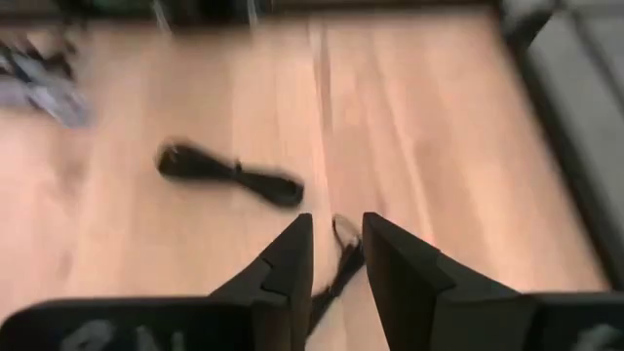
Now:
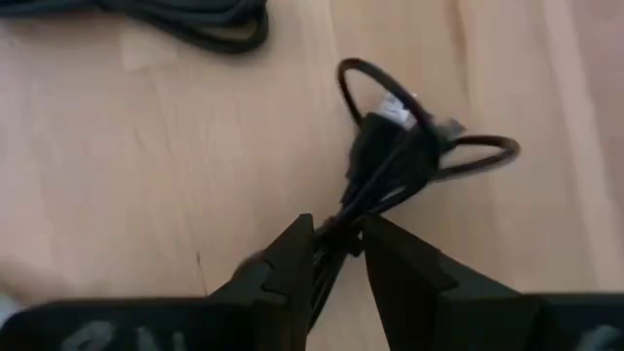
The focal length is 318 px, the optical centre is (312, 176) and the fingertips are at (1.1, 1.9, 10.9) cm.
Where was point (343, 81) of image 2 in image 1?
[333, 225]
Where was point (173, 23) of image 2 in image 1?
[257, 190]
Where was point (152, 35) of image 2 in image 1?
[247, 196]
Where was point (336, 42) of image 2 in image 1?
[331, 207]
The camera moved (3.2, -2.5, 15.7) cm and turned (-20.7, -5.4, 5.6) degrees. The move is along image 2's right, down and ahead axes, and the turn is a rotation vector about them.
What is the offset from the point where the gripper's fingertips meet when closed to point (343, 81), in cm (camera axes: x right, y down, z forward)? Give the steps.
In image 1: (333, 225)
Lens distortion: small
Without the rotation = (333, 225) rotated by (20.7, 5.4, -5.6) degrees = (363, 105)
Disparity in y = 105 − 81 = 24 px
Pixels from centre = 105 − 176 = -71 px
Depth = (focal length × move down − pixels from centre × move ahead) / disparity = (318 × (-2.5) − (-71) × 15.7) / 24 = (-795 − (-1114.7)) / 24 = 319.7 / 24 = 13.3 cm
Right of the camera = (x − centre x) × depth / focal length = (343 − 312) × 13.3 / 318 = 1.3 cm
Down from the camera = (y − centre y) × depth / focal length = (81 − 176) × 13.3 / 318 = -4.0 cm
Offset = (right, down, depth) − fingertips = (1.3, -4.0, 13.3) − (1.1, 1.9, 10.9) = (0.2, -5.9, 2.4) cm
Between the fingers? no
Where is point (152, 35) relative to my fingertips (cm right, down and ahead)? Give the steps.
In image 1: (247, 196)
Lens distortion: small
Without the rotation = (247, 196) rotated by (20.7, 5.4, -5.6) degrees = (273, 84)
Disparity in x = 273 − 152 = 121 px
Pixels from centre = 273 − 312 = -39 px
Depth = (focal length × move right − pixels from centre × move ahead) / disparity = (318 × 3.2 − (-39) × 15.7) / 121 = (1017.6 − (-612.3)) / 121 = 1629.9 / 121 = 13.5 cm
Right of the camera ≈ -6.9 cm
Down from the camera ≈ -6.1 cm
Offset = (right, down, depth) − fingertips = (-6.9, -6.1, 13.5) − (1.1, 1.9, 10.9) = (-8.0, -8.0, 2.6) cm
Between the fingers? no
